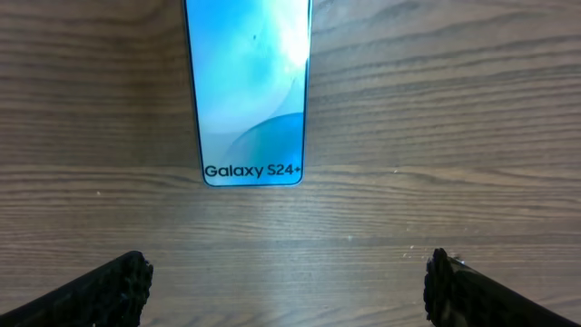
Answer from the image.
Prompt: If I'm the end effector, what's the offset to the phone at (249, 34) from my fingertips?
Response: left by 1.0 inches, up by 2.5 inches, forward by 4.8 inches

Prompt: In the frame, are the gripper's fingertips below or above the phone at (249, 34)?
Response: below

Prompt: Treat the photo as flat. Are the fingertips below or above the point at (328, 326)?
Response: above

